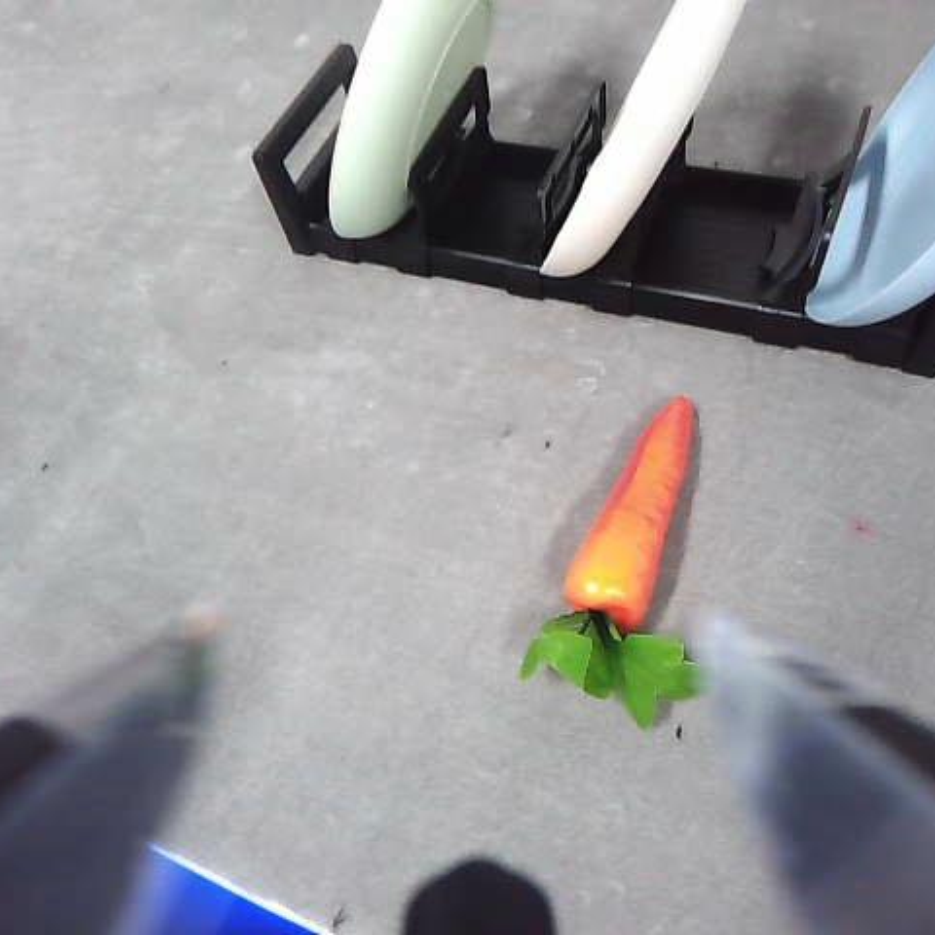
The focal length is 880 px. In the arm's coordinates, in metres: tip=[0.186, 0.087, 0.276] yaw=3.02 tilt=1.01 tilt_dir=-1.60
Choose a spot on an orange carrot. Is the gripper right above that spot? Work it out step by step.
Orange carrot: at (634, 519)
Going straight down, the gripper lands at: (547, 926)
Gap right in the picture ≈ 0.050 m
Gap up in the picture ≈ 0.160 m
Picture right, in the arm's axes = (cos(yaw), sin(yaw)) = (cos(3.02), sin(3.02)) = (-0.993, 0.121)
Picture up, in the arm's axes = (-sin(yaw), cos(yaw)) = (-0.121, -0.993)
Move = gap right × picture right + gap up × picture up = 0.050 × (-0.993, 0.121) + 0.160 × (-0.121, -0.993) = (-0.069, -0.153) m
New position = tip + move = (0.186, 0.087) + (-0.069, -0.153) = (0.117, -0.066) m
Length of the move = √((-0.069)² + (-0.153)²) = 0.168 m
Lined up (within 0.02 m)? 0.168 ≥ 0.02, so no
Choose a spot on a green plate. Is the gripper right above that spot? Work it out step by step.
Green plate: at (406, 108)
Going straight down, the gripper lands at: (547, 926)
Gap right in the picture ≈ -0.047 m
Gap up in the picture ≈ 0.343 m
Picture right, in the arm's axes = (cos(yaw), sin(yaw)) = (cos(3.02), sin(3.02)) = (-0.993, 0.121)
Picture up, in the arm's axes = (-sin(yaw), cos(yaw)) = (-0.121, -0.993)
Move = gap right × picture right + gap up × picture up = -0.047 × (-0.993, 0.121) + 0.343 × (-0.121, -0.993) = (0.005, -0.346) m
New position = tip + move = (0.186, 0.087) + (0.005, -0.346) = (0.191, -0.259) m
Length of the move = √(0.005² + (-0.346)²) = 0.346 m
Lined up (within 0.02 m)? 0.346 ≥ 0.02, so no
